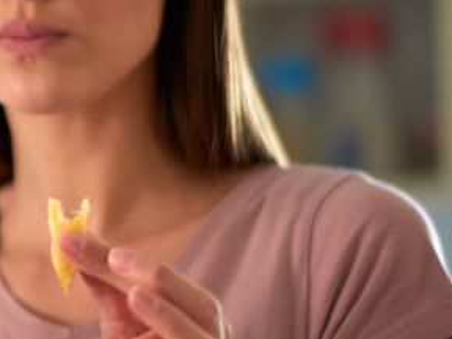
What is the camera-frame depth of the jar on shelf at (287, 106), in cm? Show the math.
Opposite edges: (279, 53), (314, 158)
Physical size parallel to the image plane ≈ 18.5 cm
Size in pixels = √((314 - 279)² + (158 - 53)²) = 111 px
Focal length ≈ 2740 px
Distance from the camera = focal length × physical size / size in pixels = 2740 × 18.5 / 111 = 456.7 cm
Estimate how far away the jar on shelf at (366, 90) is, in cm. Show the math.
Opposite edges: (357, 6), (365, 169)
Physical size parallel to the image plane ≈ 27.3 cm
Size in pixels = √((365 - 357)² + (169 - 6)²) = 163 px
Distance from the camera = focal length × physical size / size in pixels = 2740 × 27.3 / 163 = 458.9 cm
